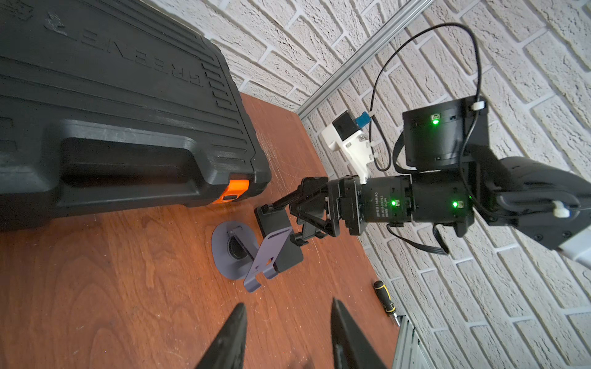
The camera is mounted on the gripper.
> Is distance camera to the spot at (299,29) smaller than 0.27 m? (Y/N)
N.
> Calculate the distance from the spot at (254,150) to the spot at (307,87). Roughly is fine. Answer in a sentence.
The straight-line distance between the spot at (254,150) and the spot at (307,87) is 0.46 m.
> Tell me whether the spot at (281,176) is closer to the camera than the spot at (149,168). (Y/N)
N.
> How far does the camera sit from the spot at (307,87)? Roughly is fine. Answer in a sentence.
From where the picture was taken, the spot at (307,87) is about 0.69 m away.
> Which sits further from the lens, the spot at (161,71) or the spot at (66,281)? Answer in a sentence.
Between the spot at (66,281) and the spot at (161,71), the one lying at greater depth is the spot at (161,71).
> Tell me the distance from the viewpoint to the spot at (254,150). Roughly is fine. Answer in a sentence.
The z-distance from the camera to the spot at (254,150) is 0.32 m.
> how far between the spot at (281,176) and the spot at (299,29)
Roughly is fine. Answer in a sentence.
The straight-line distance between the spot at (281,176) and the spot at (299,29) is 0.33 m.
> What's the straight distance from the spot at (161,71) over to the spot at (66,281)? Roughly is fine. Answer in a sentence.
A string stretched from the spot at (161,71) to the spot at (66,281) would measure 0.23 m.
